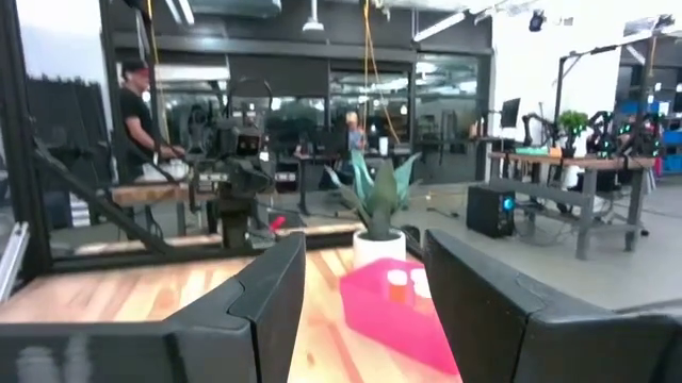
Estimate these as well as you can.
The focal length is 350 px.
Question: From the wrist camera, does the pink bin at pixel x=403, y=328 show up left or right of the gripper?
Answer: right

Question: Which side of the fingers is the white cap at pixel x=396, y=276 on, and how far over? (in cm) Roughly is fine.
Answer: right 7 centimetres

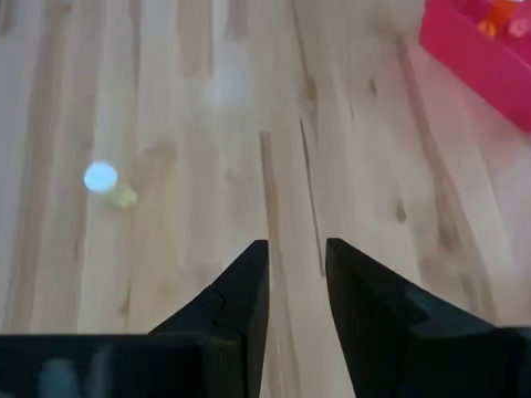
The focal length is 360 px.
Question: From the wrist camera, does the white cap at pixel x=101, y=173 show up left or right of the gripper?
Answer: left

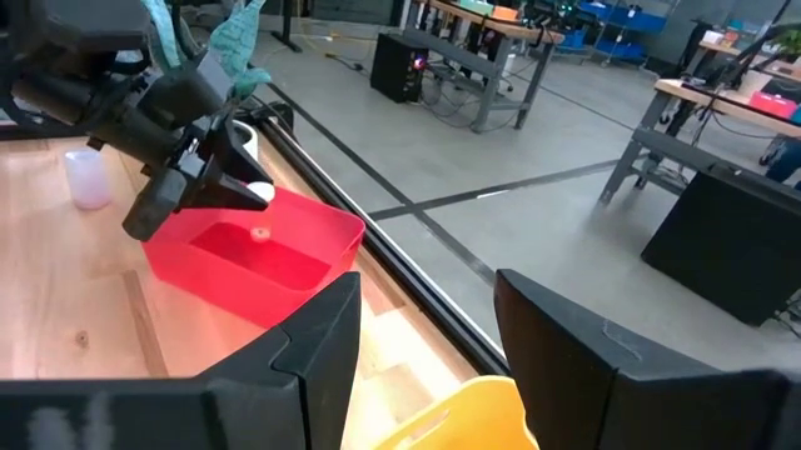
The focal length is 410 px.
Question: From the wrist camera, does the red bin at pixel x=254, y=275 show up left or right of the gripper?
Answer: left

